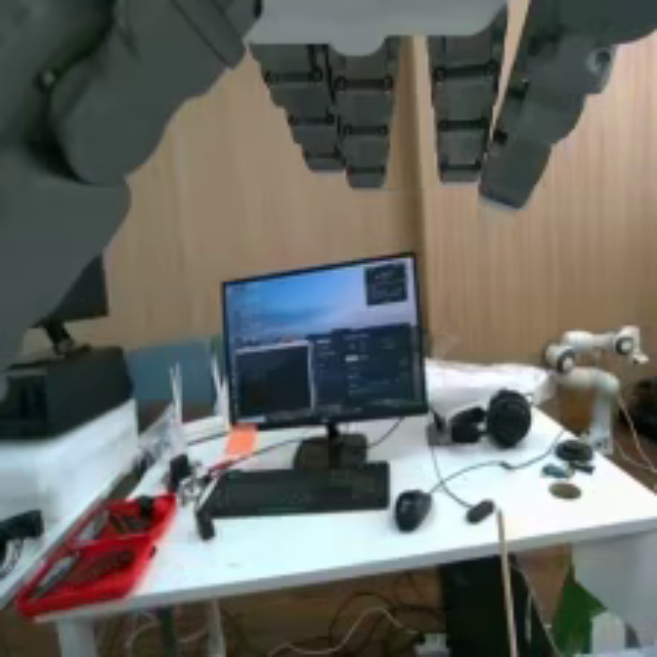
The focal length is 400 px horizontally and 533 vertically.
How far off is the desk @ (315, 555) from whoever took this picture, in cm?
76.0
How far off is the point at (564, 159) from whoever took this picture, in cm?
254.1
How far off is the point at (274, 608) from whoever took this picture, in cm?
178.4
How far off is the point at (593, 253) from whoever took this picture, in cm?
261.8
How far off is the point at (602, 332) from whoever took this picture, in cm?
266.8
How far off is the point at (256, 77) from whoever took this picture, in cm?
260.5
